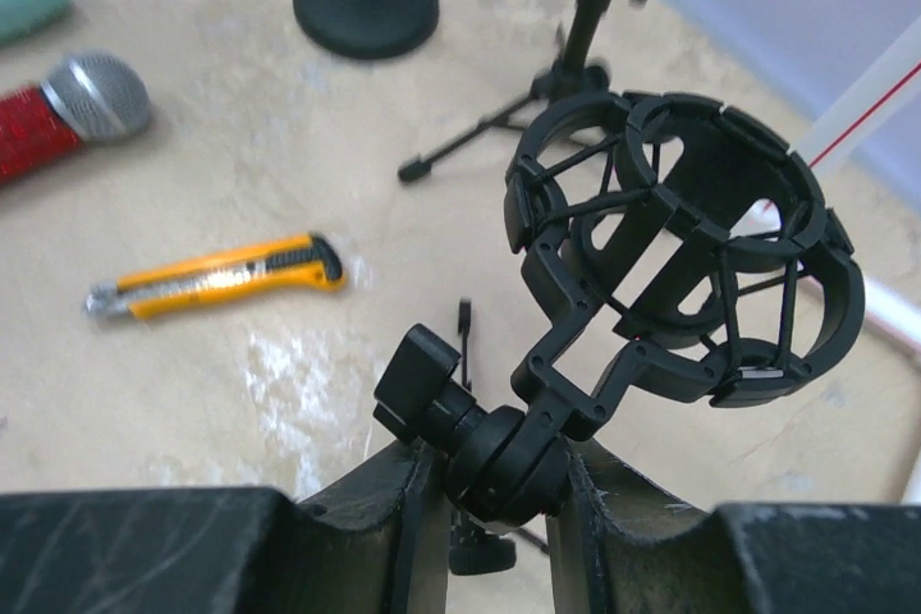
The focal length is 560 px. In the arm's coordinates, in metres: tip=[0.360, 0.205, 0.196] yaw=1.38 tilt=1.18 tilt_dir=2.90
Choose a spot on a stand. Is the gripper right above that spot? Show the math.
Stand: at (571, 77)
Going straight down, the gripper lands at: (500, 412)
Offset right in the picture ≈ 0.057 m
Offset up in the picture ≈ 0.231 m
Picture right, in the arm's axes = (cos(yaw), sin(yaw)) = (cos(1.38), sin(1.38)) = (0.190, 0.982)
Picture up, in the arm's axes = (-sin(yaw), cos(yaw)) = (-0.982, 0.190)
Move = offset right * picture right + offset up * picture up = 0.057 * (0.190, 0.982) + 0.231 * (-0.982, 0.190) = (-0.216, 0.100) m
Target = tip + move = (0.360, 0.205) + (-0.216, 0.100) = (0.144, 0.305) m
Distance to move = sqrt((-0.216)^2 + 0.100^2) = 0.238 m
Lined up (within 0.02 m)? 0.238 >= 0.02, so no
